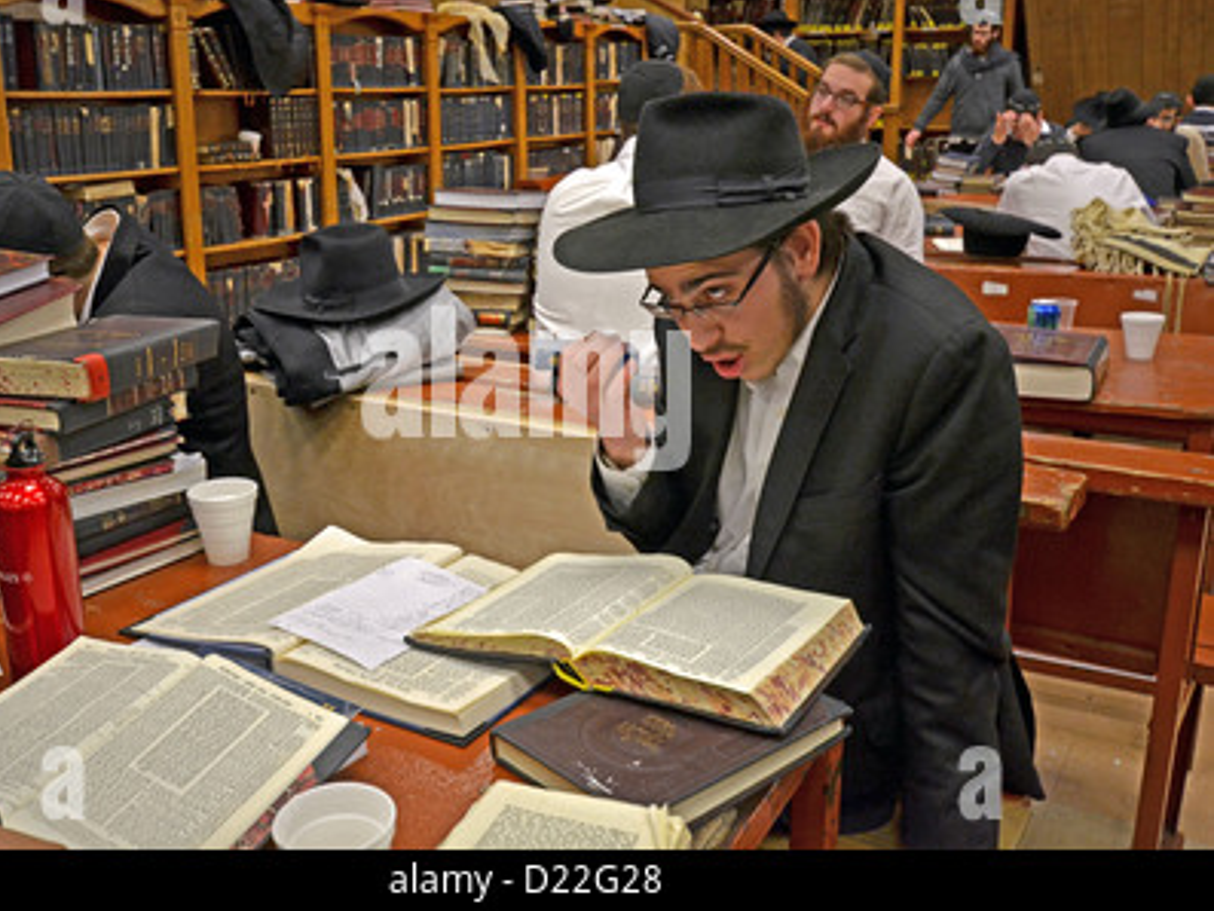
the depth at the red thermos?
5.8 ft or so.
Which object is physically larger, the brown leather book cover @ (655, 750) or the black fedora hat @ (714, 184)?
It'd be the black fedora hat.
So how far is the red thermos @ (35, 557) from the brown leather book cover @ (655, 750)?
~2.2 ft
